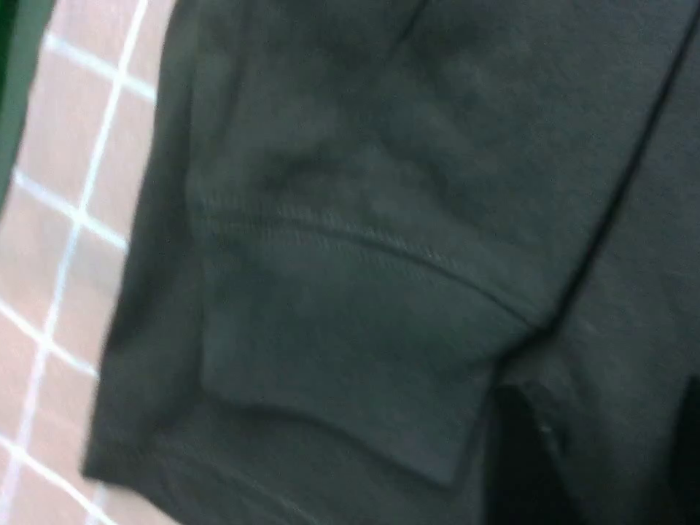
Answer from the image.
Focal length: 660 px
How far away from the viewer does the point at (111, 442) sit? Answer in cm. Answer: 21.2 cm
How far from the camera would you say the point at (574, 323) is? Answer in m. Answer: 0.154 m
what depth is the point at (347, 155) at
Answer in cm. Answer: 17.0 cm
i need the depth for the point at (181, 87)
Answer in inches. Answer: 7.4 in
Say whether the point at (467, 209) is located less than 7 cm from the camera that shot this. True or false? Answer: false
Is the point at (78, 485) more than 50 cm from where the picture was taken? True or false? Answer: false
